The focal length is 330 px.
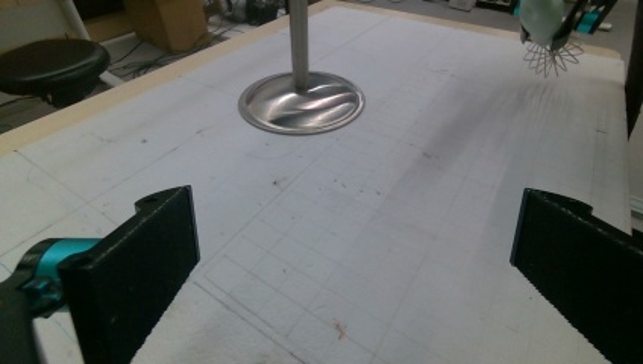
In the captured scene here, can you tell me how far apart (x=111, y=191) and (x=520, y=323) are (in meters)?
0.322

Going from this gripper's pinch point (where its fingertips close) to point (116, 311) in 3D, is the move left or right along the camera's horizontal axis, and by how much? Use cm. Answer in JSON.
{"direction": "left", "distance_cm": 4.8}

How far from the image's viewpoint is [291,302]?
0.683 ft

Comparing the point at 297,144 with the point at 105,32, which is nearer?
the point at 297,144

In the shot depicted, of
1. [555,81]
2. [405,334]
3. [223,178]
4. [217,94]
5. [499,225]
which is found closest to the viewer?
[405,334]

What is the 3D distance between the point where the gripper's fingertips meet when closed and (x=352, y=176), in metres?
0.183

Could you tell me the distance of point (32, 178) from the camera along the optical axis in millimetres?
295

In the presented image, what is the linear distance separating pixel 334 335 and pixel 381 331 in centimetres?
2.8

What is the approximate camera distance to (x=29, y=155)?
0.319 m

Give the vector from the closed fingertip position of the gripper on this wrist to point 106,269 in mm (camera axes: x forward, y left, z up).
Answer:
(-54, 48, -8)

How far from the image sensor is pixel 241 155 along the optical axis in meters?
0.319

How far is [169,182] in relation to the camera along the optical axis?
29.0 cm

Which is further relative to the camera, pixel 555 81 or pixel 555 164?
pixel 555 81

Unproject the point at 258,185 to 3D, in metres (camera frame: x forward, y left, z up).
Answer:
(0.287, 0.055, -0.003)

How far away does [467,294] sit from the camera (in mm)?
211

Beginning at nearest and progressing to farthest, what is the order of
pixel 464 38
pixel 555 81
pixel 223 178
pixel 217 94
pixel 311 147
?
1. pixel 223 178
2. pixel 311 147
3. pixel 217 94
4. pixel 555 81
5. pixel 464 38

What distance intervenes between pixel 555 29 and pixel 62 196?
0.433m

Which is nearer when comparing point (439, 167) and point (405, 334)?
point (405, 334)

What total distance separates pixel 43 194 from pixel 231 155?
0.524 feet

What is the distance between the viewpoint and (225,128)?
35.2 centimetres

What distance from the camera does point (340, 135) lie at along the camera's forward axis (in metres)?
0.342

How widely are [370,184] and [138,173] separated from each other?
210mm

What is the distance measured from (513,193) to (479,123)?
0.107 metres

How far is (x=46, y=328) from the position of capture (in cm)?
19.6

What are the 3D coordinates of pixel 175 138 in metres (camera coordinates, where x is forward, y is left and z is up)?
(0.338, 0.151, 0.045)

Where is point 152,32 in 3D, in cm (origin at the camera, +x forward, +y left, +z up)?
(199.8, 103.5, 91.5)

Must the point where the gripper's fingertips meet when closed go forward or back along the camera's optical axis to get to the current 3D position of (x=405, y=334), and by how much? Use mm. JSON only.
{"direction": "forward", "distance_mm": 80}
